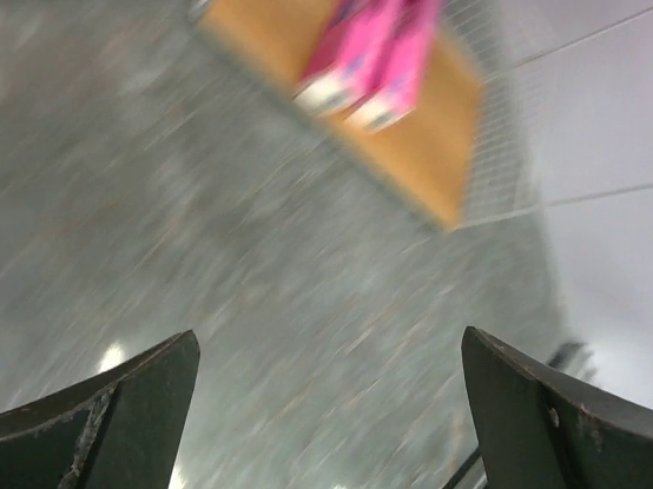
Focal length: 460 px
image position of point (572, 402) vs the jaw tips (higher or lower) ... Lower.
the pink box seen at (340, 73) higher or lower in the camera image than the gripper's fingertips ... Higher.
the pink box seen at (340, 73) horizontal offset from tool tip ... Right by 0.6 cm.
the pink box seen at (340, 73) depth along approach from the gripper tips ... 22.8 cm.
